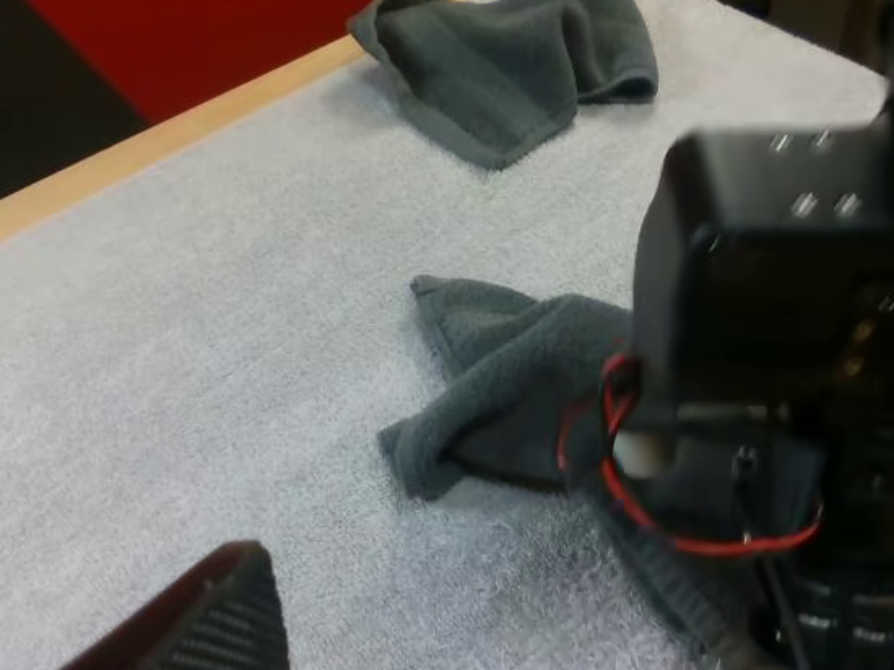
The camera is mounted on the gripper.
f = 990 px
the cloth at (490, 78) measured width: 18.1 cm.
distance camera to the cloth at (490, 78): 66.9 cm.
